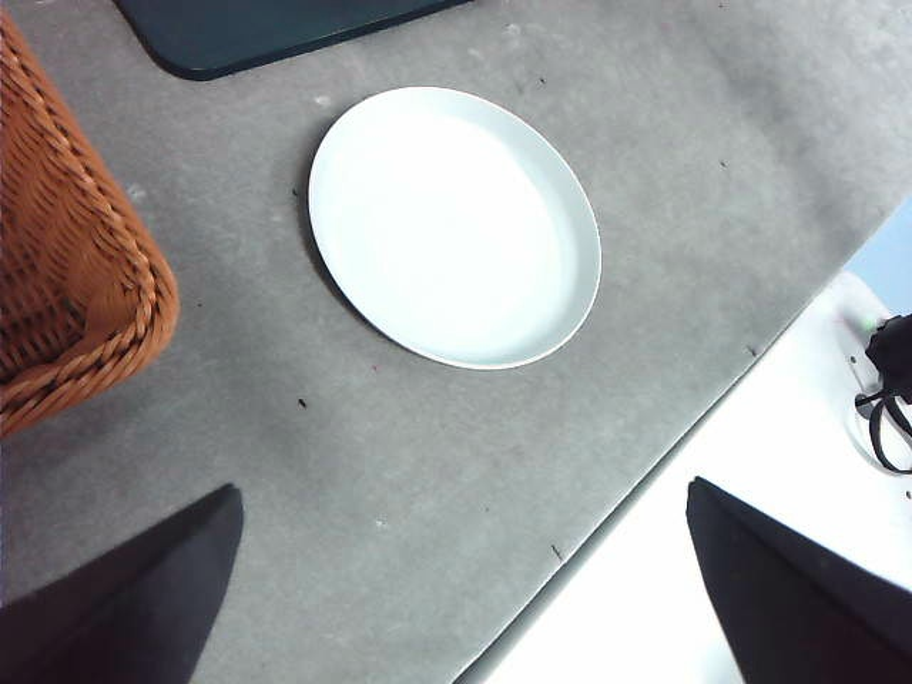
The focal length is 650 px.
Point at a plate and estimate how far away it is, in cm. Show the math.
Position in the image: (453, 221)
Edges: (342, 116), (566, 339)
Apparent size = sqrt((566 - 342)**2 + (339 - 116)**2) = 316 px
Actual size ~ 18.8 cm
Depth = focal length * actual size / apparent size = 650 * 18.8 / 316 = 38.7 cm
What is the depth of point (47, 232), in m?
0.29
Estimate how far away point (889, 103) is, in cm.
67.1
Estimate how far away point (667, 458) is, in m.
0.41
